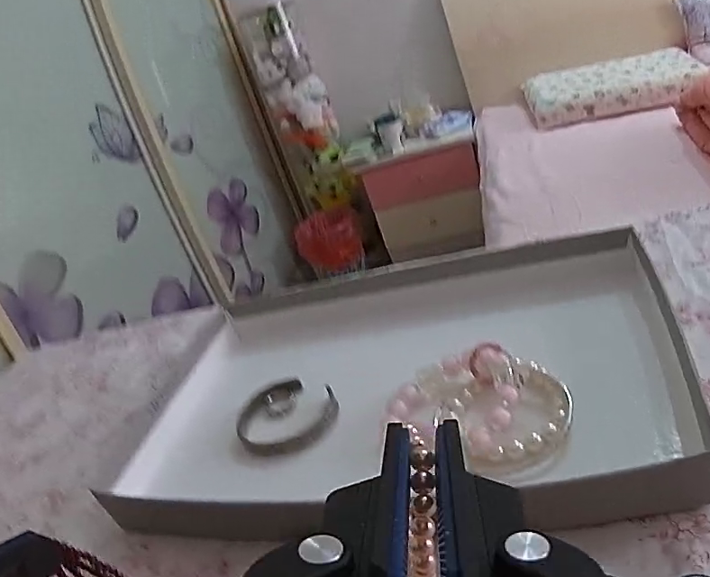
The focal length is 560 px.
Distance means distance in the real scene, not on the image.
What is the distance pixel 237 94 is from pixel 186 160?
0.576 m

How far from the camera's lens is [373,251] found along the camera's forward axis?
2.279 metres

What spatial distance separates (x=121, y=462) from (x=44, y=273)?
1033mm

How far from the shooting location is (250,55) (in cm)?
222.3

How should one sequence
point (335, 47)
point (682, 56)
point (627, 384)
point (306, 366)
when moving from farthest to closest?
point (335, 47)
point (682, 56)
point (306, 366)
point (627, 384)

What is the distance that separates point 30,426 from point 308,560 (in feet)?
1.714

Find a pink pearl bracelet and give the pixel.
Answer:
[422,517]

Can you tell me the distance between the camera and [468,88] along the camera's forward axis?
6.784 feet

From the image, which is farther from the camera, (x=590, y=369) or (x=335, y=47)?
(x=335, y=47)

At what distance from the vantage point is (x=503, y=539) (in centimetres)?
7.1

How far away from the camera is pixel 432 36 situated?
207.5 cm

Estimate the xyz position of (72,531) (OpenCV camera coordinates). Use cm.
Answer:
(-19.3, 15.8, 31.1)

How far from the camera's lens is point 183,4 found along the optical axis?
1874 millimetres

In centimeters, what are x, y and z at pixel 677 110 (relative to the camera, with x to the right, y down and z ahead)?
(89.9, -51.7, 133.0)

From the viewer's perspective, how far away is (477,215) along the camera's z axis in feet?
6.663

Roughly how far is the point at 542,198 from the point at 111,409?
1088mm

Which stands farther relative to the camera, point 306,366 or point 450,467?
point 306,366

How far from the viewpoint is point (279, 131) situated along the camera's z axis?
2.169 meters
